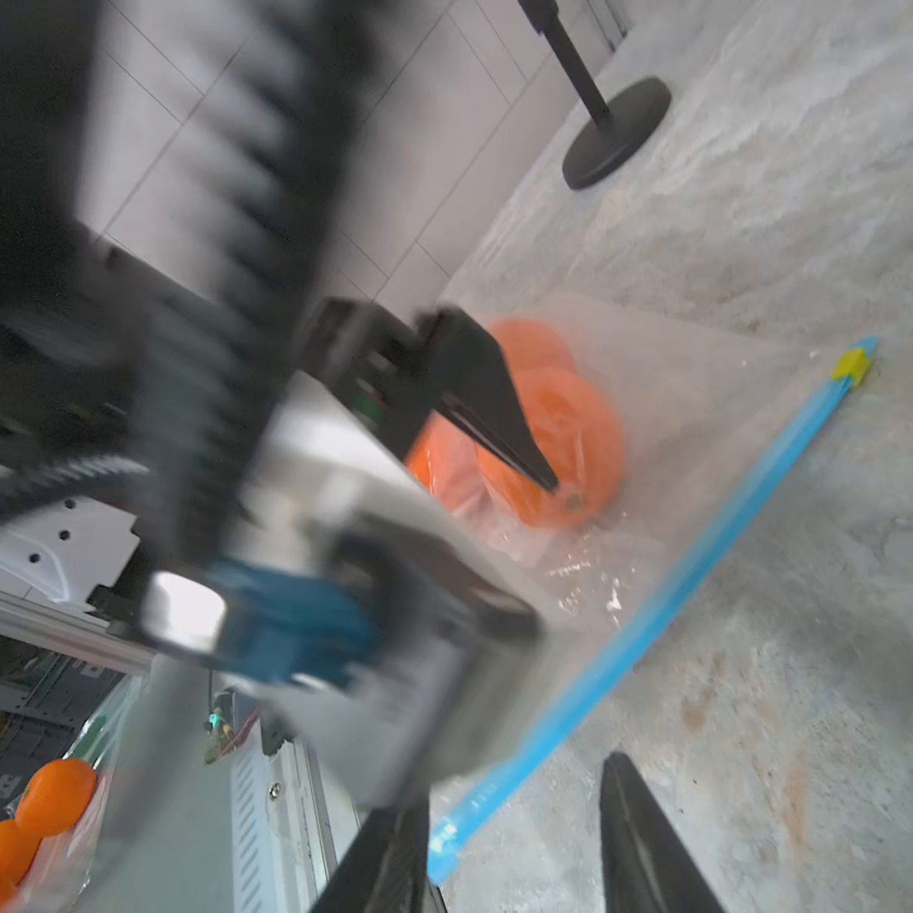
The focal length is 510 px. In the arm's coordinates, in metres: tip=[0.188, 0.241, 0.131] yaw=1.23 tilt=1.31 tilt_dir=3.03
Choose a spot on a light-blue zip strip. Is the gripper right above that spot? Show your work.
Light-blue zip strip: pixel (637, 635)
Going straight down, the gripper lands at: (765, 874)
Gap right in the image ≈ -0.028 m
Gap up in the image ≈ 0.085 m
Image right, in the arm's axes = (cos(yaw), sin(yaw)) = (cos(1.23), sin(1.23)) = (0.334, 0.942)
Image up, in the arm's axes = (-sin(yaw), cos(yaw)) = (-0.942, 0.334)
Move = gap right × image right + gap up × image up = -0.028 × (0.334, 0.942) + 0.085 × (-0.942, 0.334) = (-0.089, 0.002) m
New position = tip + move = (0.188, 0.241) + (-0.089, 0.002) = (0.099, 0.243) m
Distance to move = √((-0.089)² + 0.002²) = 0.089 m
Lined up (within 0.02 m)? 0.089 ≥ 0.02, so no
